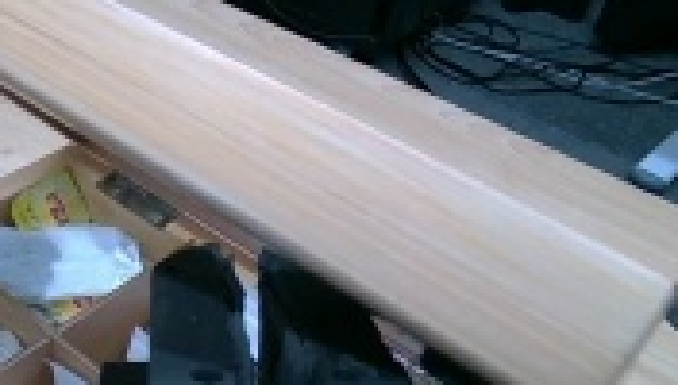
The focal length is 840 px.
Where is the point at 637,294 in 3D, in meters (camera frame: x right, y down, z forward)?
(0.024, 0.009, 0.074)

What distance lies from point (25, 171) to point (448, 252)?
0.286 metres

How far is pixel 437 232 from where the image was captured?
0.079 metres

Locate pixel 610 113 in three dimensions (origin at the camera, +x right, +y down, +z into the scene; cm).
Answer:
(58.3, -16.9, 202.4)

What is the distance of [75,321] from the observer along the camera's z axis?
0.876 feet

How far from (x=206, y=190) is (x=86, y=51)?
0.023 metres

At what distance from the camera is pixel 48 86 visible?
0.292ft

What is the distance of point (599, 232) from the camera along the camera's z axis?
19.50 inches

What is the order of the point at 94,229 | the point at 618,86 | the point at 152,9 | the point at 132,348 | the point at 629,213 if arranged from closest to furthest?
the point at 132,348 → the point at 94,229 → the point at 629,213 → the point at 152,9 → the point at 618,86

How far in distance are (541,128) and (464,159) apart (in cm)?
143.8

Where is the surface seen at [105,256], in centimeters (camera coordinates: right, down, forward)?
(-9.0, 2.4, 31.5)

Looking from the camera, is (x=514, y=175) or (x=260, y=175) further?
(x=514, y=175)

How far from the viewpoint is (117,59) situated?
0.296ft

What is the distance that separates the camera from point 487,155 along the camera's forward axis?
0.538m

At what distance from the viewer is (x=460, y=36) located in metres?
2.218

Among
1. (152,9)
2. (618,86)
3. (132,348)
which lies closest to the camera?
(132,348)

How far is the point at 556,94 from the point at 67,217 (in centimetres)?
184.1

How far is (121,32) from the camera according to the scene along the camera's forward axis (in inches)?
3.62

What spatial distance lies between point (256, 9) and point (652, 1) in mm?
990

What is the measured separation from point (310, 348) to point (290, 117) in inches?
0.91

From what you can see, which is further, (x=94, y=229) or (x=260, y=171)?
(x=94, y=229)

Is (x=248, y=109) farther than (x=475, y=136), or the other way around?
(x=475, y=136)

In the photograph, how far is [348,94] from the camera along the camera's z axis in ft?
1.866
